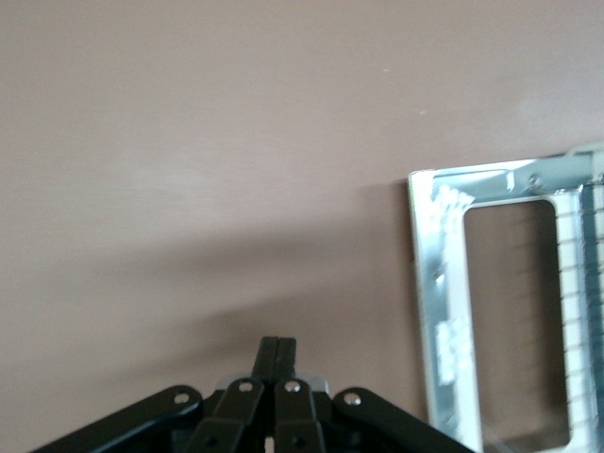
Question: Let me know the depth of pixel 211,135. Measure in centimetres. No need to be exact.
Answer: 29cm

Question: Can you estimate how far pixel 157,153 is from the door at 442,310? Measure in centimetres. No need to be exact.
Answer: 26cm

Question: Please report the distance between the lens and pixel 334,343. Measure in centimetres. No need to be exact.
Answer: 32cm

